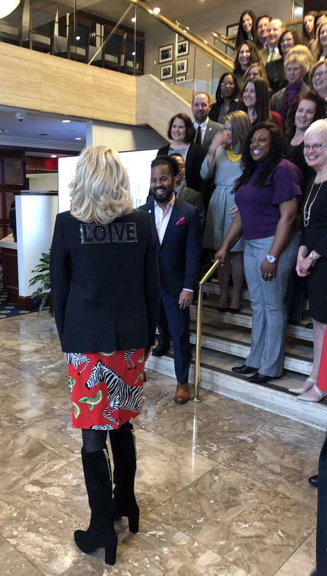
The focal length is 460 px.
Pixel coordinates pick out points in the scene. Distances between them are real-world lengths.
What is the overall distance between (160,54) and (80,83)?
125cm

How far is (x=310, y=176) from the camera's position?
3.06 m

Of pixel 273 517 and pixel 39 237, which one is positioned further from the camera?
pixel 39 237

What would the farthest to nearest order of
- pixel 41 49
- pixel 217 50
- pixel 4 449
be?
pixel 217 50 → pixel 41 49 → pixel 4 449

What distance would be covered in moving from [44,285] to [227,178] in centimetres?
257

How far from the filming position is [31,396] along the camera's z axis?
337 cm

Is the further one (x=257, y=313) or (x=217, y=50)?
(x=217, y=50)

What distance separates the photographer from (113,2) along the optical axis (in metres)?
5.98

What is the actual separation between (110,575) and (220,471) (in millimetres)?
859

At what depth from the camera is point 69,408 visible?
3197mm

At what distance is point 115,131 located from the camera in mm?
6484

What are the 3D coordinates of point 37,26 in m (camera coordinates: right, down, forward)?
(-1.43, -2.96, 5.22)

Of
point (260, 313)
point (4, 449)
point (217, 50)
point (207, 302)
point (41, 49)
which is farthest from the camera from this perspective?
point (217, 50)

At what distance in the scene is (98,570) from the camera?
70.6 inches

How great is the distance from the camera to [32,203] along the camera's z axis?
5852 millimetres

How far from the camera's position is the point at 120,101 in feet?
20.7

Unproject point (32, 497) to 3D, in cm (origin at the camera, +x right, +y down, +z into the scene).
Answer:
(-63, 101, 222)

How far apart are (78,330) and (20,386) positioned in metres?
2.16

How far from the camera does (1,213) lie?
1066 centimetres

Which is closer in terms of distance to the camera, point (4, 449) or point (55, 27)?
point (4, 449)

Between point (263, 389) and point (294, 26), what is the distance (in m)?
4.32

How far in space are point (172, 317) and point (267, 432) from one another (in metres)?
0.99

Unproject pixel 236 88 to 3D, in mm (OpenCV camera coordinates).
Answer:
(677, -1855, 4285)
